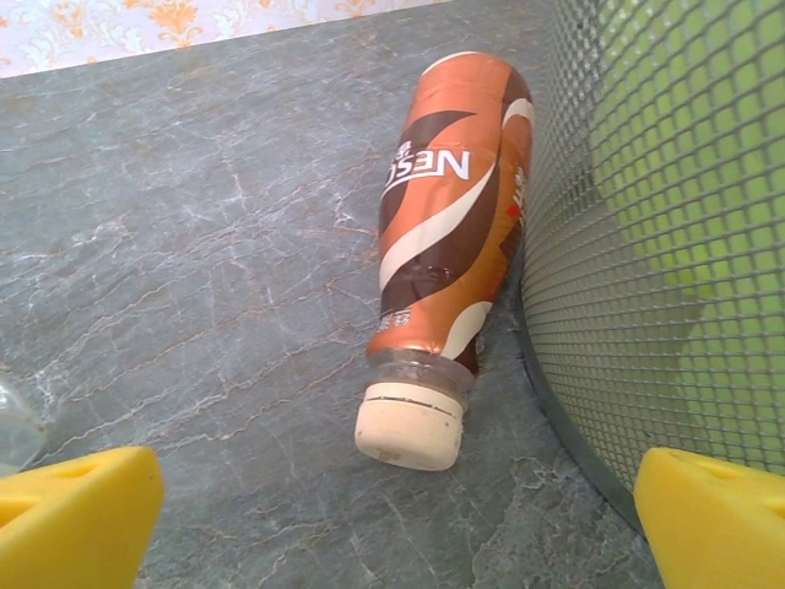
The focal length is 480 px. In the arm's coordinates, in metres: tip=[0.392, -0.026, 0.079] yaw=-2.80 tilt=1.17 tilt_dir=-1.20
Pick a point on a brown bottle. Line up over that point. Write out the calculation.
Brown bottle: at (444, 209)
Where the gripper would land: (416, 550)
Gap right in the image ≈ 0.016 m
Gap up in the image ≈ 0.092 m
Image right, in the arm's axes = (cos(yaw), sin(yaw)) = (cos(-2.80), sin(-2.80)) = (-0.942, -0.335)
Image up, in the arm's axes = (-sin(yaw), cos(yaw)) = (0.335, -0.942)
Move = gap right × image right + gap up × image up = 0.016 × (-0.942, -0.335) + 0.092 × (0.335, -0.942) = (0.016, -0.092) m
New position = tip + move = (0.392, -0.026) + (0.016, -0.092) = (0.408, -0.118) m
Distance to move = √(0.016² + (-0.092)²) = 0.093 m
Lined up already (within 0.02 m)? 0.093 ≥ 0.02, so no
